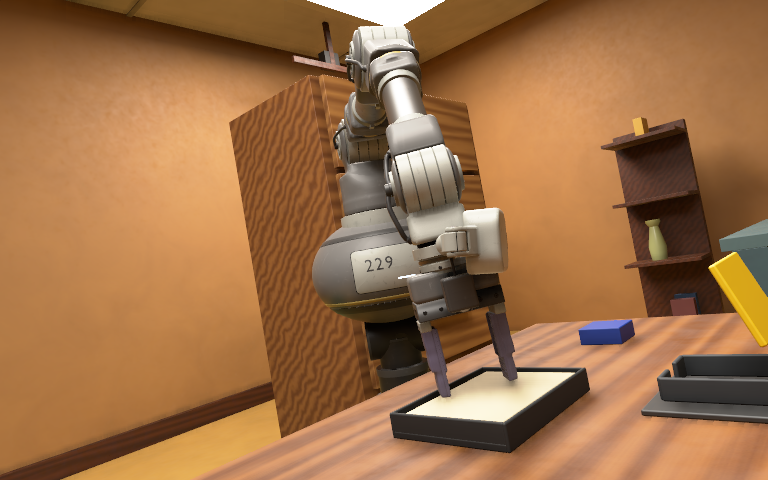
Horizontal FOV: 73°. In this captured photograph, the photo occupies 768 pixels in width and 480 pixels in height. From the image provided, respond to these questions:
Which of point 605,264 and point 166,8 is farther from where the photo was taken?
point 605,264

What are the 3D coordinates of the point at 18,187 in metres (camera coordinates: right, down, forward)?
(-2.187, -0.314, 3.112)

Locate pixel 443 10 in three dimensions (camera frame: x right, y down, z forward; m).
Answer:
(0.524, -2.022, 4.583)

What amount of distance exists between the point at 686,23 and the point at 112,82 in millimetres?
4293

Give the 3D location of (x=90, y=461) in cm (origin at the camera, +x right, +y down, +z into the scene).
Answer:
(-175.6, 132.5, 311.3)

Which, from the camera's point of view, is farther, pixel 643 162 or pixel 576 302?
pixel 576 302

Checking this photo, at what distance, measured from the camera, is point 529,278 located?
510.0 centimetres

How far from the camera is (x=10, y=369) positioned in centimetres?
294.3

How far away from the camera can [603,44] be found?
4.455 meters

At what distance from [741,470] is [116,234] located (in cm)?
373.3

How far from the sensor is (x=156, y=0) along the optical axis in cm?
366.4

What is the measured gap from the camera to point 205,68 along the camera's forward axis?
13.692ft

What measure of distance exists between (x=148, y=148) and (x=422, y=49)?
2.954 metres

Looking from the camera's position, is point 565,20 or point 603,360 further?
point 565,20

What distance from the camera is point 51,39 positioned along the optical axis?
3.376m

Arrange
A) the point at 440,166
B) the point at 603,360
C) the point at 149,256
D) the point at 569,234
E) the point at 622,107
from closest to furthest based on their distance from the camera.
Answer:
the point at 440,166
the point at 603,360
the point at 149,256
the point at 622,107
the point at 569,234

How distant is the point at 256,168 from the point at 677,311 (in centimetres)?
324.4

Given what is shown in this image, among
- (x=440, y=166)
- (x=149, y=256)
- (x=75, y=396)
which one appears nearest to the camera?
(x=440, y=166)

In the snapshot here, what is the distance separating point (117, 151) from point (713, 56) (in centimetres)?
440.4

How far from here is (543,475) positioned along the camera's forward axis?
389mm

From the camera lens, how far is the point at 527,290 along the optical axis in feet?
16.815

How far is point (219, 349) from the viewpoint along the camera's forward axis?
12.720 ft

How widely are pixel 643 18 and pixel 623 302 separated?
2364 mm
